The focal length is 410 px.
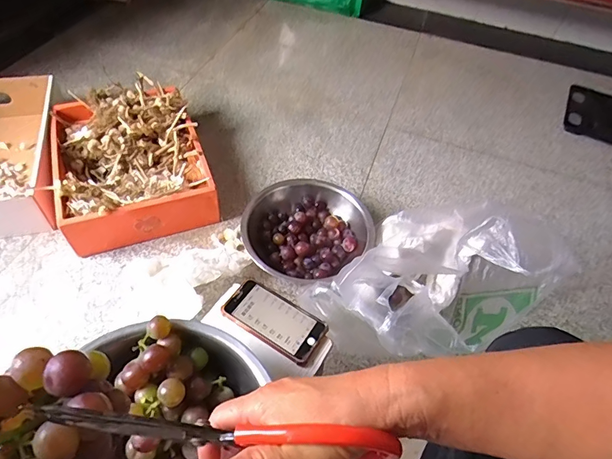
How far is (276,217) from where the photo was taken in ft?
2.947

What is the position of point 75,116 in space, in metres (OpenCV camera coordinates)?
(-0.544, -0.268, 0.973)

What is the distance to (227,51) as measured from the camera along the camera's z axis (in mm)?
1370

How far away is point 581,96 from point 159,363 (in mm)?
1485

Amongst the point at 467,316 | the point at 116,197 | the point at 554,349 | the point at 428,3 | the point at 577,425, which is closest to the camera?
the point at 577,425

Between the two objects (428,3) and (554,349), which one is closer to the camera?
(554,349)

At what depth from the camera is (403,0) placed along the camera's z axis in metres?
1.836

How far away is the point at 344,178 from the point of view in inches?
41.05

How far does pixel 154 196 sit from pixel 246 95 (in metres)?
0.539

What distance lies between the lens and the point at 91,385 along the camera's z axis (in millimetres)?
279

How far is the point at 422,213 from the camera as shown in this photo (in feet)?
2.590

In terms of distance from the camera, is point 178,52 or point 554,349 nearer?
point 554,349

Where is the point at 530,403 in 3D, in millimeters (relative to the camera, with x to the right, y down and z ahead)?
(131, 101, 240)

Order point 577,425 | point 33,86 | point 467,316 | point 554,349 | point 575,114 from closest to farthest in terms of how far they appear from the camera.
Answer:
point 577,425 < point 554,349 < point 467,316 < point 33,86 < point 575,114

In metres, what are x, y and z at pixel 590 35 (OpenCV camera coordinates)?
(1.021, -0.695, 1.478)

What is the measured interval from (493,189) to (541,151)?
0.224m

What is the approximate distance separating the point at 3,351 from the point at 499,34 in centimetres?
200.4

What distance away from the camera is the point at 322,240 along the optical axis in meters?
0.858

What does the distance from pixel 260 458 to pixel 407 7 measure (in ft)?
6.752

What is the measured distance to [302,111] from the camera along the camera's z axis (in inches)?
47.32

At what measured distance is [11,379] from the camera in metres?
0.263

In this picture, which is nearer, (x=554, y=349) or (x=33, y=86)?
(x=554, y=349)

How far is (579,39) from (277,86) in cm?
116.8
